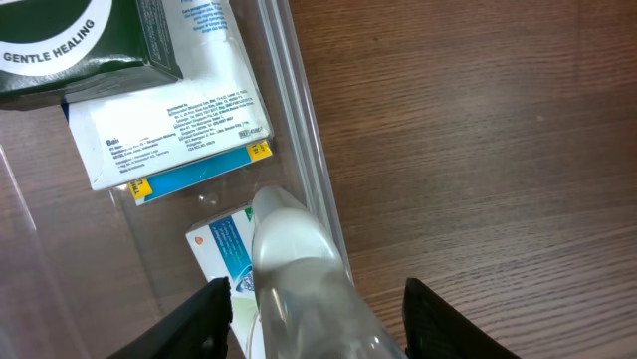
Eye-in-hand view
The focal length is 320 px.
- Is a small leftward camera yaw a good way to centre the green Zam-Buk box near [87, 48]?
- yes
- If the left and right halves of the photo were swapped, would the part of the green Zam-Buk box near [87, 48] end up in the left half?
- no
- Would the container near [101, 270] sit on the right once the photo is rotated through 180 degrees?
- yes
